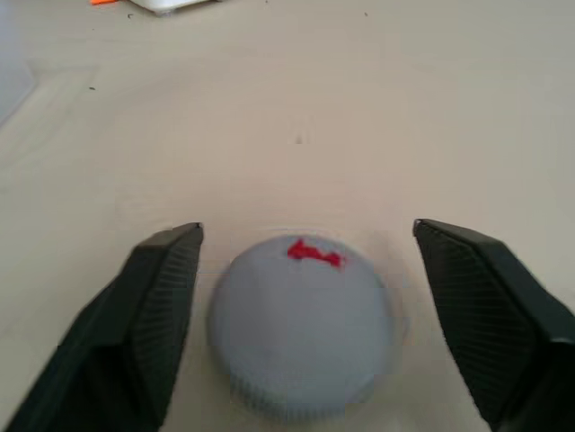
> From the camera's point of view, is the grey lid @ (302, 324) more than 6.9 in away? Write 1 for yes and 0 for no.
0
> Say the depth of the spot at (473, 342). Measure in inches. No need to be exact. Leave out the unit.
3
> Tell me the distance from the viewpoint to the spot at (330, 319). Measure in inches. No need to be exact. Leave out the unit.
3
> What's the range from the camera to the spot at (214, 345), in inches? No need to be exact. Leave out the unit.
3
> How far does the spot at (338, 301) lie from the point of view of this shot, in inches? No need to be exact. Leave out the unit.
3
